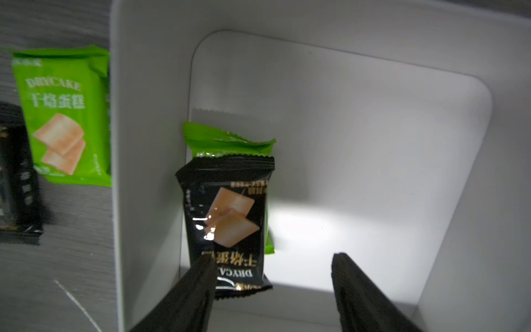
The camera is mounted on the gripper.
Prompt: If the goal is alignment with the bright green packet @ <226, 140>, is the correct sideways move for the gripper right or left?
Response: left

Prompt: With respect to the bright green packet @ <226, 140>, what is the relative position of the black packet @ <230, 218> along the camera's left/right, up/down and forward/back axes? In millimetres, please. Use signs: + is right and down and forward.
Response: +5, +38, -15

